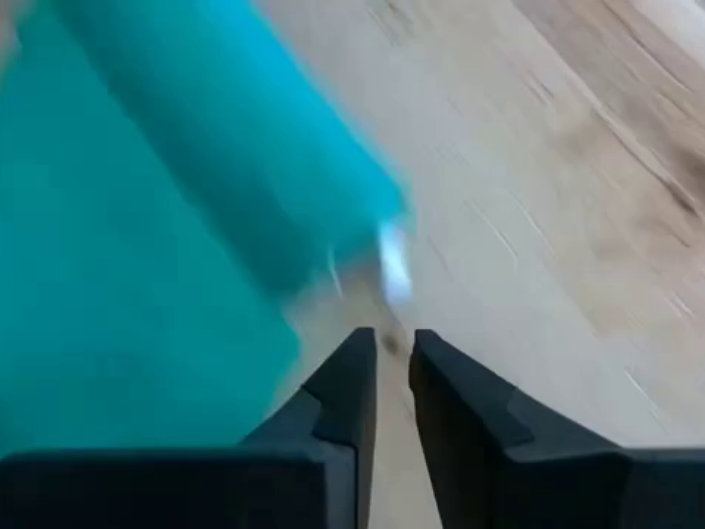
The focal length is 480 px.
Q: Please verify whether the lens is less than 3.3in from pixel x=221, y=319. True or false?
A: false
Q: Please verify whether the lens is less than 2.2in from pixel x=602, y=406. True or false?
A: false
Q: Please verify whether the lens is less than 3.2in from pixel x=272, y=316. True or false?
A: false
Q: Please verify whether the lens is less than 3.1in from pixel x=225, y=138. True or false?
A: false
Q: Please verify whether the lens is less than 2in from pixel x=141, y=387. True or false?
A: false
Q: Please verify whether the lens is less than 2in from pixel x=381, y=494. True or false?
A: false
